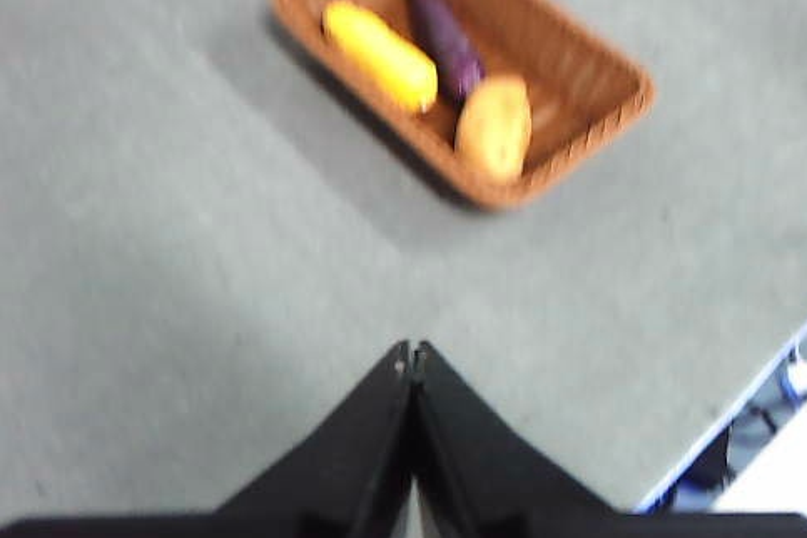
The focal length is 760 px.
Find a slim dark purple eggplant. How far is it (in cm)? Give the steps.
Location: (438, 32)
Edges: (420, 46), (458, 24)
Apparent size = √((458 − 420)² + (46 − 24)²) = 44 px
Real size ≈ 3.9 cm
Depth = focal length × real size / apparent size = 760 × 3.9 / 44 = 67.4 cm
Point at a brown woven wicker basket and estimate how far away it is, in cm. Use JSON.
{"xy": [590, 91], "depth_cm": 63.6}
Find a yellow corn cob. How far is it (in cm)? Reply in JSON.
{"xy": [396, 65], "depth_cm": 62.5}
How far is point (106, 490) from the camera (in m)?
0.465
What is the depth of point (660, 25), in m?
0.735
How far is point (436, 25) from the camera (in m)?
0.686
